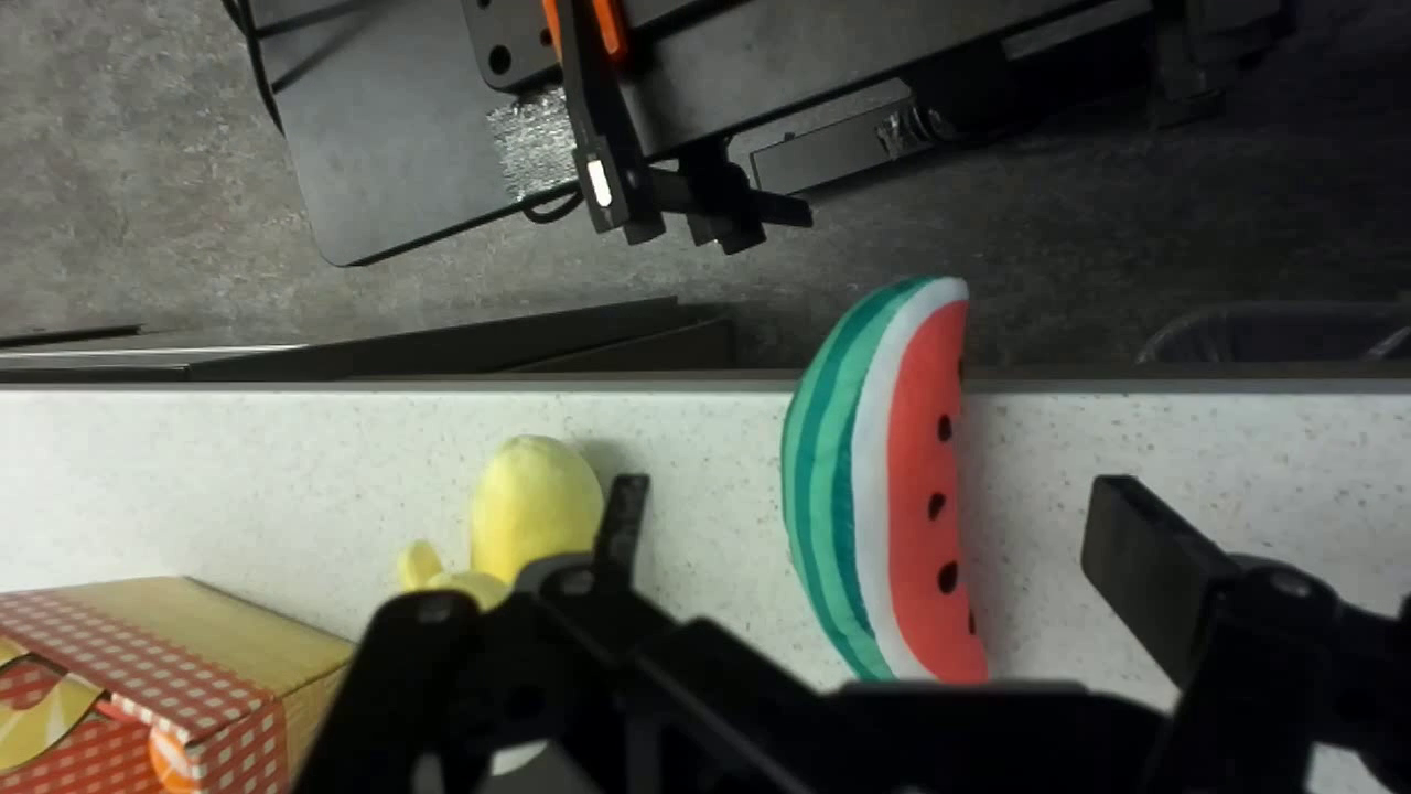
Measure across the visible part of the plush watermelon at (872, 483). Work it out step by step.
Physical size ~ 4.9 cm
Edges: (783, 488), (956, 480)
Size in the image = sqrt((956 - 783)**2 + (488 - 480)**2) = 173 px
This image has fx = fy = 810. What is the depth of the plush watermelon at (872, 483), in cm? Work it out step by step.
Distance from the camera = focal length * physical size / size in the image = 810 * 4.9 / 173 = 22.9 cm
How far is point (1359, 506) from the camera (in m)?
0.215
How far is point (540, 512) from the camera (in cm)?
27.6
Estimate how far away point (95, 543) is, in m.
0.477
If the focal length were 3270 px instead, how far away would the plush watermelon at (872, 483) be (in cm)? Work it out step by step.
Distance from the camera = focal length * physical size / size in the image = 3270 * 4.9 / 173 = 92.6 cm
